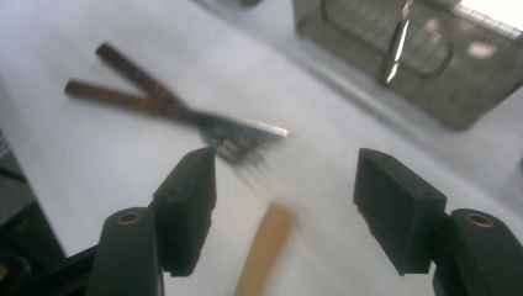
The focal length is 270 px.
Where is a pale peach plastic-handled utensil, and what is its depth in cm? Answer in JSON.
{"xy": [275, 228], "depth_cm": 16.6}
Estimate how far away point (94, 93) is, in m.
0.23
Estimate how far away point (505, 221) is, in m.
0.15
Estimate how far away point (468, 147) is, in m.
0.17
